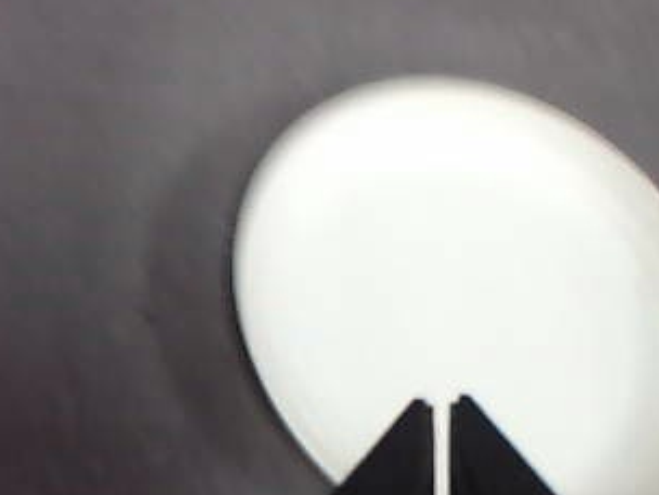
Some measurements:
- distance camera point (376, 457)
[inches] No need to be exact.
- About 4 in from the camera.
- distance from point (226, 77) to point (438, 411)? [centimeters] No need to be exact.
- They're about 16 cm apart.
